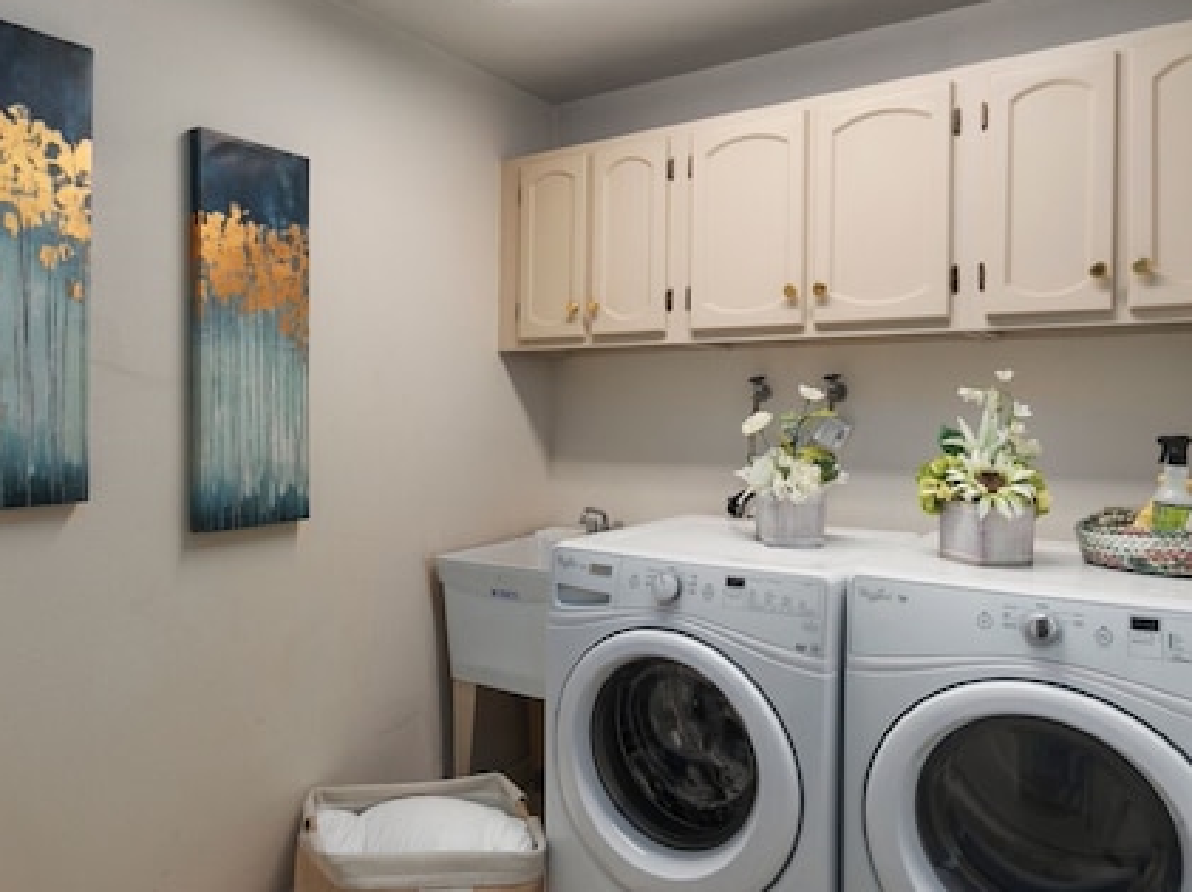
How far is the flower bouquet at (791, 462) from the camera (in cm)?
212.3
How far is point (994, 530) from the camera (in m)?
1.828
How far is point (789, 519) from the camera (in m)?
2.115
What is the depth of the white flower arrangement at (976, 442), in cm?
188.5
